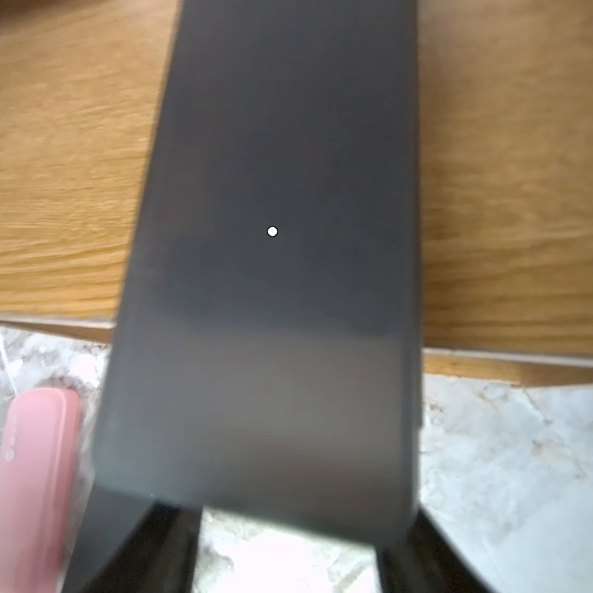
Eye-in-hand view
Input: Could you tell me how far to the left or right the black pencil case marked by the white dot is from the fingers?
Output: Left by 0.004 metres
